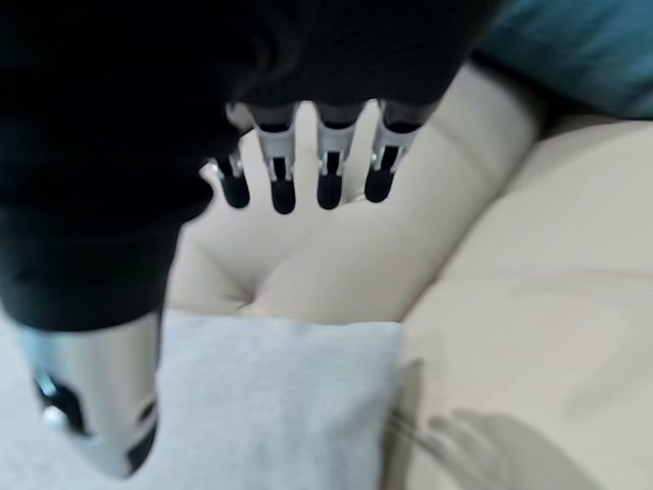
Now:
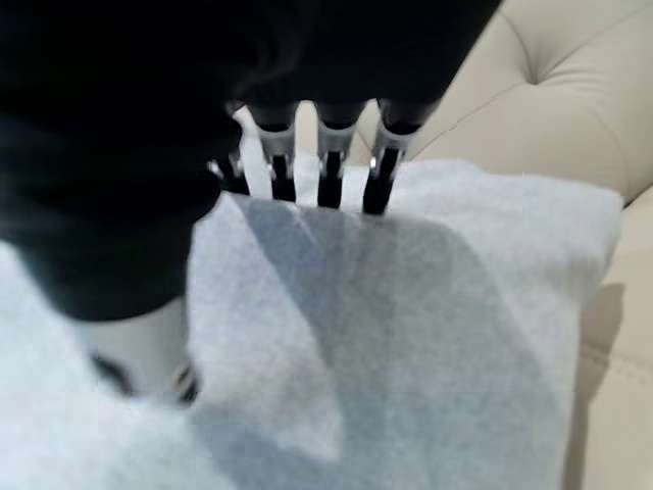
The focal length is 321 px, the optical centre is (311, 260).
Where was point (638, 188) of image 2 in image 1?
[437, 269]
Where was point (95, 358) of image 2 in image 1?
on the gripper
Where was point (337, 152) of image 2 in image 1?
on the gripper
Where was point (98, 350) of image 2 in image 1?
on the gripper
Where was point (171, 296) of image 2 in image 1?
on the gripper
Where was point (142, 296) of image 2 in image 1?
on the gripper
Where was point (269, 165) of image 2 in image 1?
on the gripper
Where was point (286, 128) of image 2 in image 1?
on the gripper
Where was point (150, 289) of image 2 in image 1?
on the gripper
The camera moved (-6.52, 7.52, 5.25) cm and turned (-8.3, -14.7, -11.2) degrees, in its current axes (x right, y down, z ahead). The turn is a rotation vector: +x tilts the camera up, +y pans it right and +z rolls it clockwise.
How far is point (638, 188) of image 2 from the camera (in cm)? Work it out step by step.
Match in image 1: (437, 269)
Lens distortion: small
Corrected for the turn = (437, 269) rotated by (8.3, 14.7, 11.2) degrees = (545, 257)
Parallax in x = 545 - 638 = -93 px
Pixels from centre = 545 - 311 = 234 px
Depth = (focal length · move right - pixels from centre · move ahead) / parallax = (321 · (-6.52) - 234 · 5.25) / (-93) = (-2092.92 - 1228.5) / (-93) = -3321.42 / (-93) = 35.7 cm
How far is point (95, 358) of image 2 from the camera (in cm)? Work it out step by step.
Match in image 1: it moves with the camera, so can't triangulate
Estimated depth ≈ 6.7 cm
